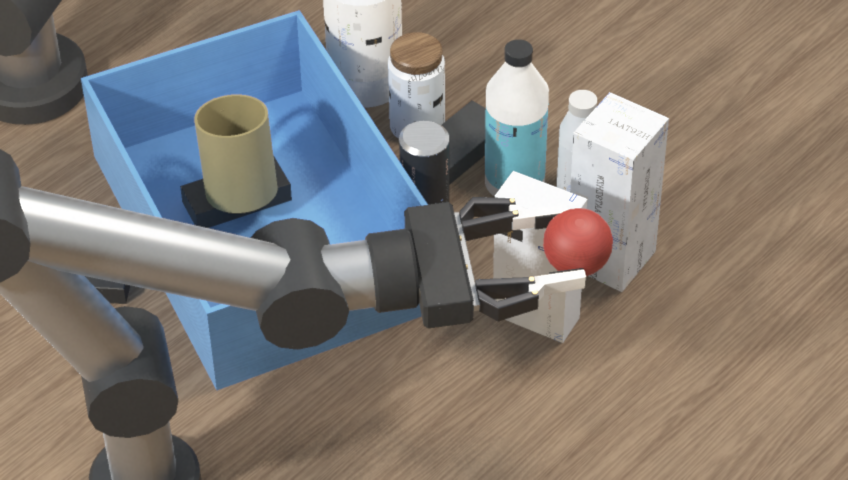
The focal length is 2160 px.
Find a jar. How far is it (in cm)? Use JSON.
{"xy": [416, 81], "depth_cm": 238.1}
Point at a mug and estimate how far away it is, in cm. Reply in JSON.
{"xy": [236, 153], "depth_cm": 228.0}
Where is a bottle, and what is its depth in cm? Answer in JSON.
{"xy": [515, 119], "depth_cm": 230.2}
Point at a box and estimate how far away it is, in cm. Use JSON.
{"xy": [622, 181], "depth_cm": 218.6}
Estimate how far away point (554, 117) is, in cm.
248.7
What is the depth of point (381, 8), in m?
2.399
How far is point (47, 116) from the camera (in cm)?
248.1
